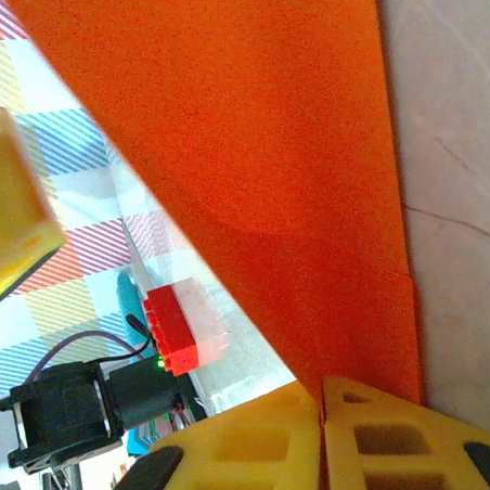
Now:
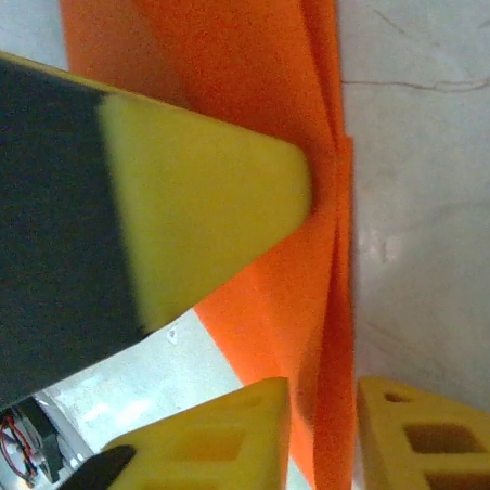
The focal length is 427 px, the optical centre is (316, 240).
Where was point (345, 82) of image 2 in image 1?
[408, 208]
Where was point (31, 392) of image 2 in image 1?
moved
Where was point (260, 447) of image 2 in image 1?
on the gripper
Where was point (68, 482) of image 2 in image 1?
on the gripper
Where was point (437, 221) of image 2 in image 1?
out of view
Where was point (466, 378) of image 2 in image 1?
out of view
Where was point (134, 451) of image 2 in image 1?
on the gripper
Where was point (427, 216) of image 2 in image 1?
out of view
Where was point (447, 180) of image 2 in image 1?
out of view
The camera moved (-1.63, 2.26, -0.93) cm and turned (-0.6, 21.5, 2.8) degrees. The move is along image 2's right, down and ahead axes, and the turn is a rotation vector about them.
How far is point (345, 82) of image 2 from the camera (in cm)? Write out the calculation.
Same point in image 1: (408, 208)
Lens distortion: small
Without the rotation = (408, 208) rotated by (0.6, -21.5, -2.8) degrees = (244, 203)
Disparity in y = 203 − 82 = 121 px
Pixels from centre = 203 − 240 = -37 px
Depth = (focal length × move down − pixels from centre × move ahead) / disparity = (427 × 2.26 − (-37) × (-0.93)) / 121 = (965.02 − 34.41) / 121 = 930.61 / 121 = 7.7 cm
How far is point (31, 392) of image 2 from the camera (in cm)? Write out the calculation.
Same point in image 1: it moved, so can't triangulate
Estimated depth ≈ 6.1 cm
